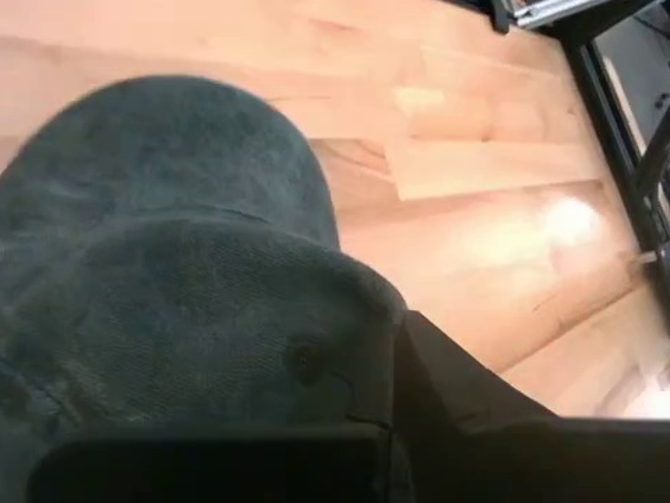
Query: Is the surface at (409, 211) nearer to the camera than the surface at (663, 152), or the other way round?
Result: the surface at (409, 211)
Query: What distance separates the surface at (84, 80) from the camera in inches? No need to be exact.
Result: 8 in
Query: Okay, how far behind the surface at (351, 151) does the surface at (515, 99) sit in inches? No need to be exact.
Result: 7 in
Query: what is distance of the surface at (480, 38) to the camera
Answer in inches. No need to be exact.
Result: 18 in
Query: Between the surface at (480, 38) and the surface at (16, 354), what's the distance in inches? No need to be exact.
Result: 19 in
Query: What distance is the surface at (16, 354) from the camera at in inches? No need to be exact.
Result: 5 in
